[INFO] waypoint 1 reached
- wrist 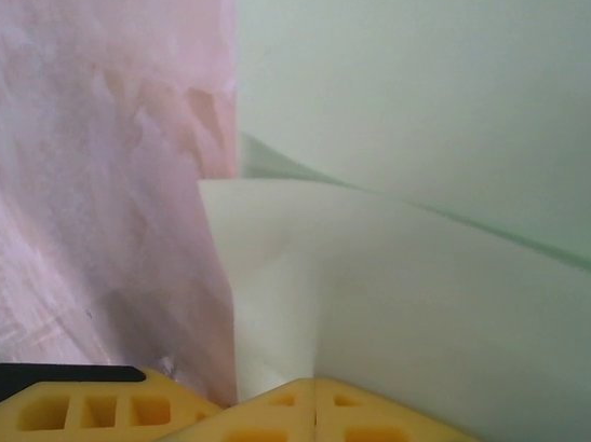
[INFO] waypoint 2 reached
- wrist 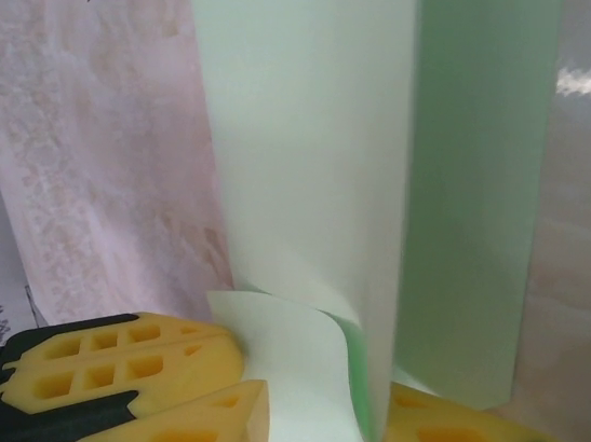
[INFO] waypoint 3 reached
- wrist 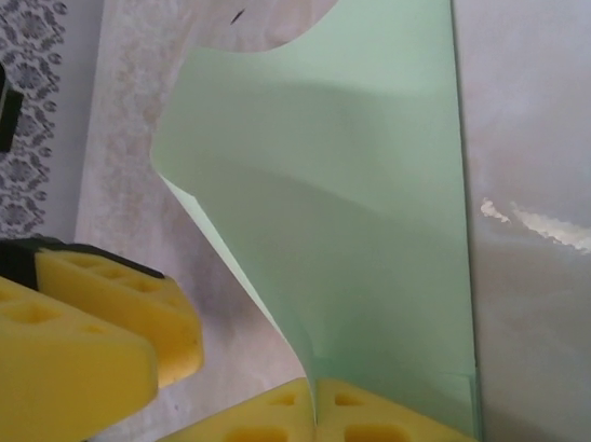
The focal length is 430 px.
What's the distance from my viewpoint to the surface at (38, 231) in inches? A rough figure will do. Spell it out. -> Twenty-two inches
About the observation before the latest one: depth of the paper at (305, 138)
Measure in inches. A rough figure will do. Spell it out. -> Four inches
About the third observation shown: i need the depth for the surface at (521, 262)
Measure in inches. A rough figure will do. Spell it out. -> Three inches
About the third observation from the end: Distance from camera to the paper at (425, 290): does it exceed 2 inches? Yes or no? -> Yes
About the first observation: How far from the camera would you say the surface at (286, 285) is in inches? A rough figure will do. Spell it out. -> Three inches
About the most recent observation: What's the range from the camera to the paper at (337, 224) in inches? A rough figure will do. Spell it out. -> Four inches
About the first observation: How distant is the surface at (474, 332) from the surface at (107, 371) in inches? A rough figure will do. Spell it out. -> Four inches
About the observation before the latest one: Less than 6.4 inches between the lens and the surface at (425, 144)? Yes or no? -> Yes
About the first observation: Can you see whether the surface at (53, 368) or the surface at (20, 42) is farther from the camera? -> The surface at (20, 42)
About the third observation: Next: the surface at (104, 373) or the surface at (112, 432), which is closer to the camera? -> The surface at (104, 373)
